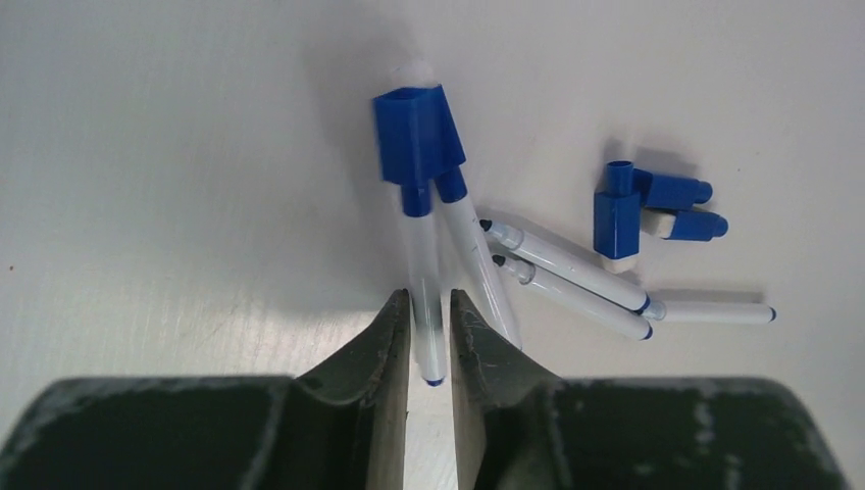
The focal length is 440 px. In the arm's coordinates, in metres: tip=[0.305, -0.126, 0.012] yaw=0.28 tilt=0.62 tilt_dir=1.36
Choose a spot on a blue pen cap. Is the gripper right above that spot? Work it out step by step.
Blue pen cap: pixel (617, 199)
Spot straight below the gripper: (428, 297)
Error right in the image ≈ 0.069 m
Error up in the image ≈ 0.030 m
Image right, in the arm's axes = (cos(yaw), sin(yaw)) = (cos(0.28), sin(0.28)) = (0.961, 0.276)
Image up, in the arm's axes = (-sin(yaw), cos(yaw)) = (-0.276, 0.961)
Move = error right * image right + error up * image up = 0.069 * (0.961, 0.276) + 0.030 * (-0.276, 0.961) = (0.058, 0.048) m
New position = tip + move = (0.305, -0.126) + (0.058, 0.048) = (0.363, -0.078) m
Distance to move = sqrt(0.058^2 + 0.048^2) = 0.075 m
Lined up (within 0.02 m)? 0.075 >= 0.02, so no
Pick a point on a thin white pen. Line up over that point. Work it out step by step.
Thin white pen: pixel (736, 313)
Spot straight below the gripper: (428, 297)
Error right in the image ≈ 0.152 m
Error up in the image ≈ -0.032 m
Image right, in the arm's axes = (cos(yaw), sin(yaw)) = (cos(0.28), sin(0.28)) = (0.961, 0.276)
Image up, in the arm's axes = (-sin(yaw), cos(yaw)) = (-0.276, 0.961)
Move = error right * image right + error up * image up = 0.152 * (0.961, 0.276) + (-0.032) * (-0.276, 0.961) = (0.155, 0.011) m
New position = tip + move = (0.305, -0.126) + (0.155, 0.011) = (0.460, -0.115) m
Distance to move = sqrt(0.155^2 + 0.011^2) = 0.155 m
Lined up already (within 0.02 m)? 0.155 >= 0.02, so no
